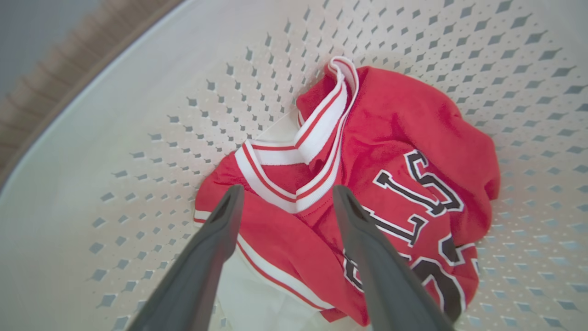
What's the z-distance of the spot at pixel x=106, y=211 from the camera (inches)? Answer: Around 4.4 inches.
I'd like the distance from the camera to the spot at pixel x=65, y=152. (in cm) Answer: Around 7.3 centimeters.
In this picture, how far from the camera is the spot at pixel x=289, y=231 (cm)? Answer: Around 16.8 centimeters.
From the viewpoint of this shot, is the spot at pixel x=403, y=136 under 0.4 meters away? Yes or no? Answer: Yes.
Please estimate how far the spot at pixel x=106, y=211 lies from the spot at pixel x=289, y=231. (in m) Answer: Around 0.112 meters.
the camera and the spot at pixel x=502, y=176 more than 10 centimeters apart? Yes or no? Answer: Yes.
